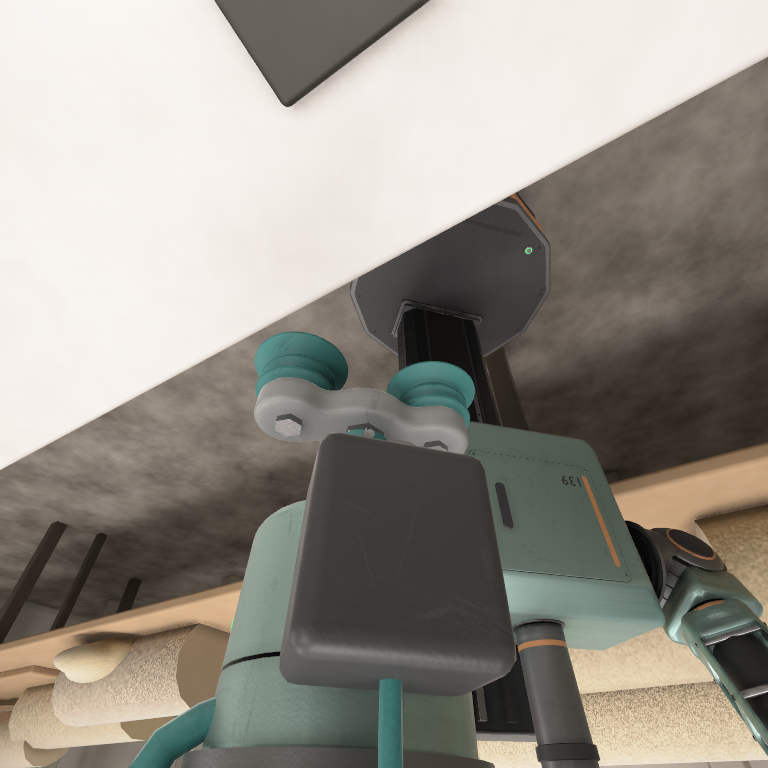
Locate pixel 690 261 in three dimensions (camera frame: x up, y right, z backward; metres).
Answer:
(0.408, 1.021, -1.414)

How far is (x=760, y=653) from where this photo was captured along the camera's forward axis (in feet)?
1.565

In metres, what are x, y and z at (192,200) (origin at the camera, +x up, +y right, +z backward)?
(0.214, -0.223, -0.494)

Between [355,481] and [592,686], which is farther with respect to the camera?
[592,686]

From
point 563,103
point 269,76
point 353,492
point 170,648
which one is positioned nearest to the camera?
point 353,492

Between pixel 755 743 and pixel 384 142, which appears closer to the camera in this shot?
pixel 384 142

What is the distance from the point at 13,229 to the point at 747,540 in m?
1.504

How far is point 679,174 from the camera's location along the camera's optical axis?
3.995 ft

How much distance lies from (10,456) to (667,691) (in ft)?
5.350

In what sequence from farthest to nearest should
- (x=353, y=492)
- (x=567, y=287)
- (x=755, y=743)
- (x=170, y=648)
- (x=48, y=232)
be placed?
(x=170, y=648)
(x=567, y=287)
(x=755, y=743)
(x=48, y=232)
(x=353, y=492)

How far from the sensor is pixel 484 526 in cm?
7.0

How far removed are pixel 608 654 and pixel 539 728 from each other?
86.6 centimetres

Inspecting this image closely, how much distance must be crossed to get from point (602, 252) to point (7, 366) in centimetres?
155.0

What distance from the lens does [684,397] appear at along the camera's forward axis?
1.888m

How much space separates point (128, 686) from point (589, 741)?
1911 millimetres

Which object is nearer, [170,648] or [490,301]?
[490,301]

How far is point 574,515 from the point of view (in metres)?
0.595

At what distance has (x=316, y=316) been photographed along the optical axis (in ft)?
5.140

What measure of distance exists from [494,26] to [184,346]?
1.819ft

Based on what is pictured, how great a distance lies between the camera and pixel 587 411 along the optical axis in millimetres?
1953

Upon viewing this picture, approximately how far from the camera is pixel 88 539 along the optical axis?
286.9 cm

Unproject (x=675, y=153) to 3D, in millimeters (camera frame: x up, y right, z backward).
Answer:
(640, 809, -1178)

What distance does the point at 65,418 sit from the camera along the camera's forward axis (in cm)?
77.1
